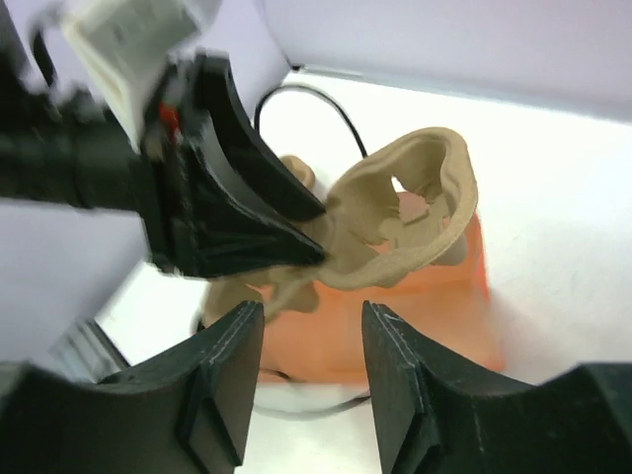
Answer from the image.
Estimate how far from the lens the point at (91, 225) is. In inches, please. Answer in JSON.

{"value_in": 29.5}

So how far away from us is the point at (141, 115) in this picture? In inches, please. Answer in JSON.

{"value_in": 6.4}

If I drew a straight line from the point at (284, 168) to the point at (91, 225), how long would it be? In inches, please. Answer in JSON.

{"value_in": 25.6}

